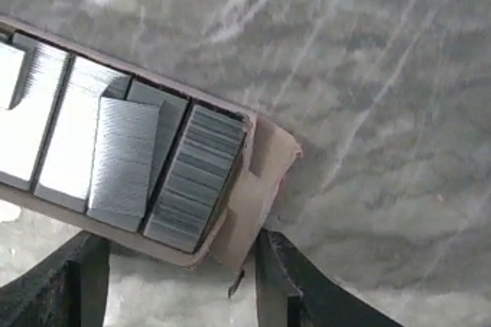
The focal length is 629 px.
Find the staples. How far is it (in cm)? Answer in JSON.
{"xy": [87, 136], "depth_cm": 14.2}
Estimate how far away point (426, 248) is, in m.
0.151
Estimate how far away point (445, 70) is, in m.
0.134
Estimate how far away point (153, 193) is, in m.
0.146
